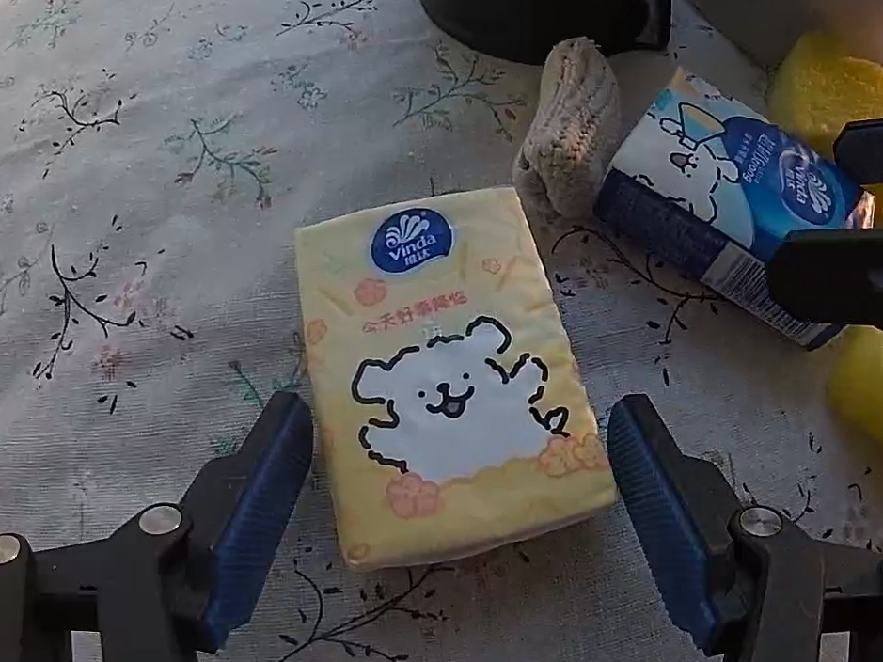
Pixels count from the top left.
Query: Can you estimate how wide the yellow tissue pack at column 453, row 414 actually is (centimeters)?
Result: Around 5.1cm
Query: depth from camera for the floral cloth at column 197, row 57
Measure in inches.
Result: Around 7.6in
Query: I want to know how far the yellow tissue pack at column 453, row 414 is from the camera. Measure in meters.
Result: Around 0.106m
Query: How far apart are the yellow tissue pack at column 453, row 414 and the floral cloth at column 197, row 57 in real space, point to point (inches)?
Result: Around 6.5in
